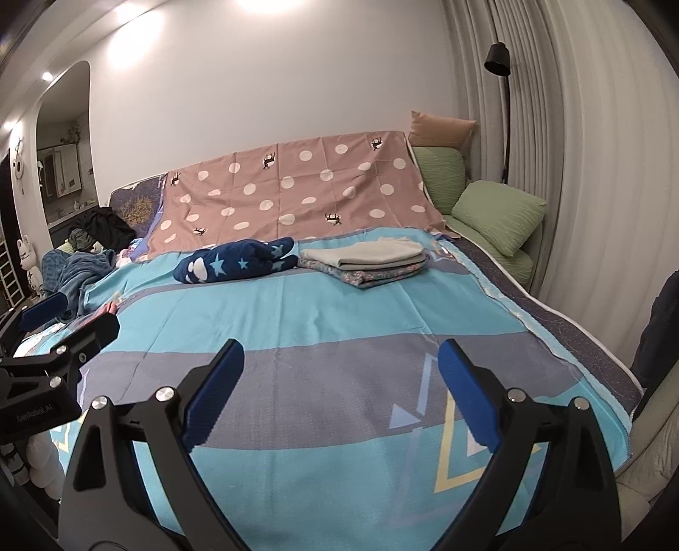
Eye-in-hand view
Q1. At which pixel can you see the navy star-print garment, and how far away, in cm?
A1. column 238, row 263, 58 cm

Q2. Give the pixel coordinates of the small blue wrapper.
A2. no small blue wrapper visible

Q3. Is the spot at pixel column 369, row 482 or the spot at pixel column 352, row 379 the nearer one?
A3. the spot at pixel column 369, row 482

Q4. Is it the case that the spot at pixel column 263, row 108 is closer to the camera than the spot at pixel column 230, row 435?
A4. no

